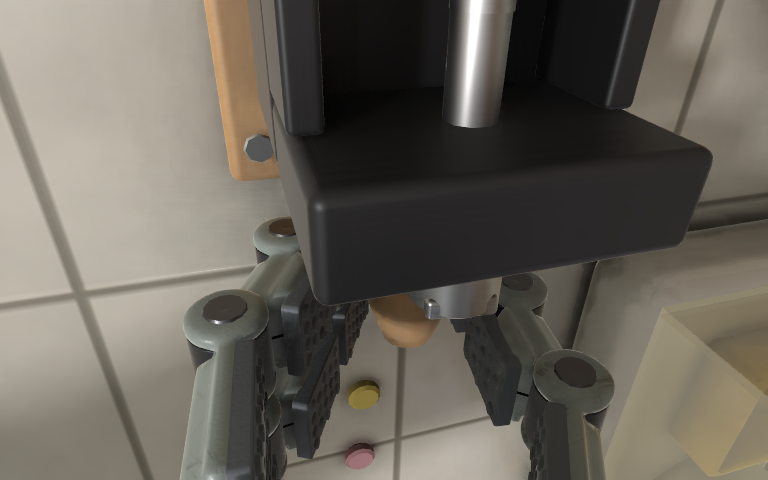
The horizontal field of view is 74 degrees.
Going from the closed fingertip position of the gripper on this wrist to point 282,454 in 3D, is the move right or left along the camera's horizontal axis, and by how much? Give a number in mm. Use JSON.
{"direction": "left", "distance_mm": 27}

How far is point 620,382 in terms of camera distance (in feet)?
0.63

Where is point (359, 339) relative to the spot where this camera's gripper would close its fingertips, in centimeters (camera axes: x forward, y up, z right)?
(4.4, -2.9, -1.4)

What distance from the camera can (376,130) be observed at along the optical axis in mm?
68

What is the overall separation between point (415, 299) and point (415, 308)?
0.04 m

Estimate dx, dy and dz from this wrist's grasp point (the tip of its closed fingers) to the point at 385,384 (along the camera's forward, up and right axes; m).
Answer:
(0.060, -0.051, -0.004)

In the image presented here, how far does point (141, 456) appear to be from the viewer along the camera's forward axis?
7.40 inches

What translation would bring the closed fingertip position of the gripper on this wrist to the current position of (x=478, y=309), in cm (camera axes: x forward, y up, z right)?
(-6.4, -0.4, 1.0)

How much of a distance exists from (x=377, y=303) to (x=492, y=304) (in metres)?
0.05

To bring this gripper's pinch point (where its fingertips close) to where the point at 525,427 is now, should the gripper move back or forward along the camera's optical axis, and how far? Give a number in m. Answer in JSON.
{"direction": "back", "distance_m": 0.041}

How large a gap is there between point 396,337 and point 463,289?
0.06 metres

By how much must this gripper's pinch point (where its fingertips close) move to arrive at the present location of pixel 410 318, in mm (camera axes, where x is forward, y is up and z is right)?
(-21, -12, 1)

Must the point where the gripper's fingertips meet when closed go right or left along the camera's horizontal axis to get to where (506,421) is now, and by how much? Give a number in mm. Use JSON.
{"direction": "right", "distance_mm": 21}

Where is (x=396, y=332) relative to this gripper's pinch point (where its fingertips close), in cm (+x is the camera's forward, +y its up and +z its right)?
(-1.6, -1.6, -0.2)

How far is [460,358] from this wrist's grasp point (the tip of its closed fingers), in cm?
8.1

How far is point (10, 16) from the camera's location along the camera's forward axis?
0.11 meters

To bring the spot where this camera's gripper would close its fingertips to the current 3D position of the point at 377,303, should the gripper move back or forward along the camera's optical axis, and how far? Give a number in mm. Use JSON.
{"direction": "back", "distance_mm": 19}

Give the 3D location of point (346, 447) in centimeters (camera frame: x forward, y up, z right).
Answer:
(21.9, -8.9, -1.6)

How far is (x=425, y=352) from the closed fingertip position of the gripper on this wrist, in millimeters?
69

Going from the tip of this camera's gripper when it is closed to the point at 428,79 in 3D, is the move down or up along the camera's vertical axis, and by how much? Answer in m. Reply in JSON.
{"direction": "up", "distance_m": 0.035}
